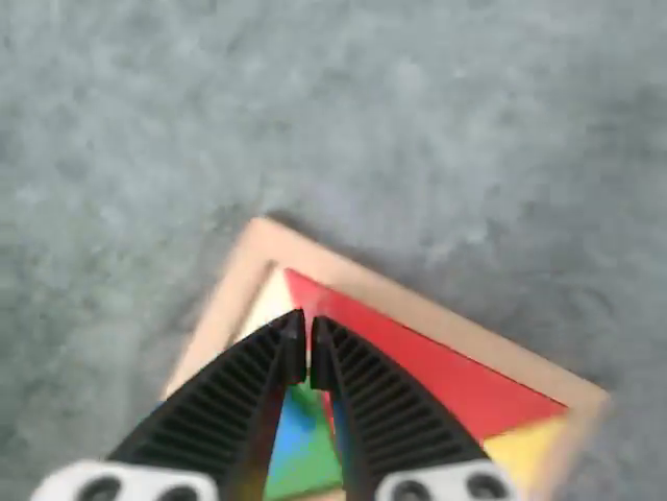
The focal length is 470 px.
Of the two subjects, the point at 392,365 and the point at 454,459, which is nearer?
the point at 454,459

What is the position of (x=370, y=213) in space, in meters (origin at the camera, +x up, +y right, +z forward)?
(0.010, 0.013, 0.145)

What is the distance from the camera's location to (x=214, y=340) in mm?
145

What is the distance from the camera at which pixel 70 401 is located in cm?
15.0

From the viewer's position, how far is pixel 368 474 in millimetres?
78

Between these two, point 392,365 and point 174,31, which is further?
point 174,31

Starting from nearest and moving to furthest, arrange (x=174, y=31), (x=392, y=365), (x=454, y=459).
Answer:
(x=454, y=459), (x=392, y=365), (x=174, y=31)

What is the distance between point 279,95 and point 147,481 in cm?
10.7

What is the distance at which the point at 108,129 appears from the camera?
0.467ft

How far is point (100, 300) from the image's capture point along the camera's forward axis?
0.481ft

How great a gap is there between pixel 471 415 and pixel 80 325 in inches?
4.82

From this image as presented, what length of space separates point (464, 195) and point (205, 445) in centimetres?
10.2

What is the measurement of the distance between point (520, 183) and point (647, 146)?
40mm

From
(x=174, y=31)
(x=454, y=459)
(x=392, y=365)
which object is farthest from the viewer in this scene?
(x=174, y=31)

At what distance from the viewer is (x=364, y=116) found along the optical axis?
142mm

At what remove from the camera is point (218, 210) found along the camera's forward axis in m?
0.14

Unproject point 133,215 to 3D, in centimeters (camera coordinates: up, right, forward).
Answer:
(0.9, -5.9, 14.4)

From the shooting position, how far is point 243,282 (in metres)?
0.14

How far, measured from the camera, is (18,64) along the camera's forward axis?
141mm

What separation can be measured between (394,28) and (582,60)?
0.186 feet

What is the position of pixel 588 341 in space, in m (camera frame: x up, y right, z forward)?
(-0.031, 0.082, 0.151)

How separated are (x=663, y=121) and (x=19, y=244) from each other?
7.84 inches
